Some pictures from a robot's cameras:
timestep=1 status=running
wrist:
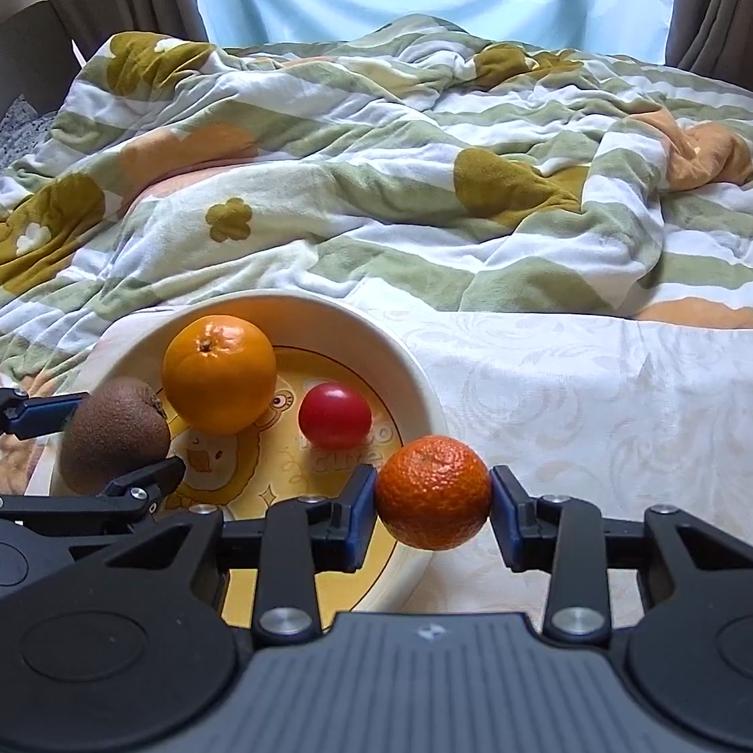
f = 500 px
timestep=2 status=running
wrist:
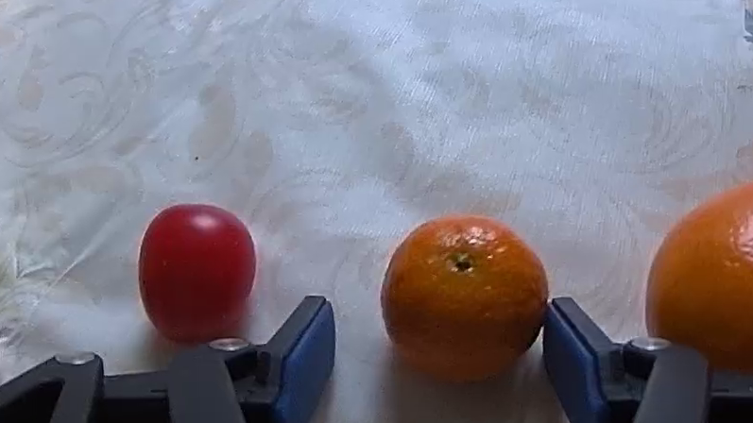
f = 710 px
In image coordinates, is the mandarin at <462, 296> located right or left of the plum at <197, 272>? right
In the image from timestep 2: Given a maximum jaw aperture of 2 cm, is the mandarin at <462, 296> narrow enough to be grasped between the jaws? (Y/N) N
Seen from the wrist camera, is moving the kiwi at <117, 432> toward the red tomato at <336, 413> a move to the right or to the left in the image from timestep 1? right
